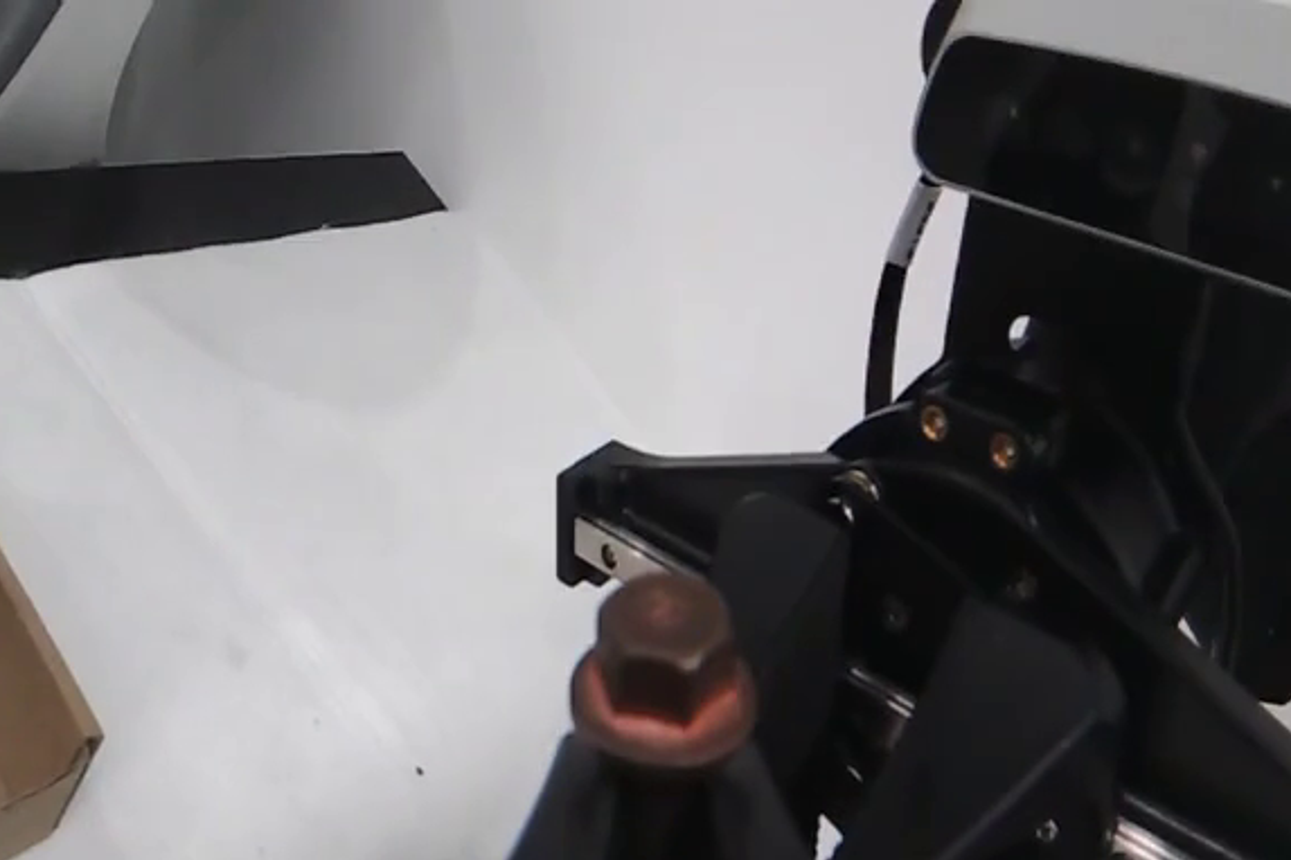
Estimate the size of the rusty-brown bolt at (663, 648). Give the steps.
True size ≈ 1.7 cm
Opposite edges: (663, 575), (663, 766)
Apparent size = 766 - 575 = 191 px
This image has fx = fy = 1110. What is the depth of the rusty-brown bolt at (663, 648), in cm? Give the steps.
Distance = focal length · true size / apparent size = 1110 · 1.7 / 191 = 9.9 cm
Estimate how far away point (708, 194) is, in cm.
58.5
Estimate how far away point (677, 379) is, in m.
0.622
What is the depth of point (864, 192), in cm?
54.2
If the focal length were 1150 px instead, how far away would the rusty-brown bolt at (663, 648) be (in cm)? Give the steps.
Distance = focal length · true size / apparent size = 1150 · 1.7 / 191 = 10.2 cm
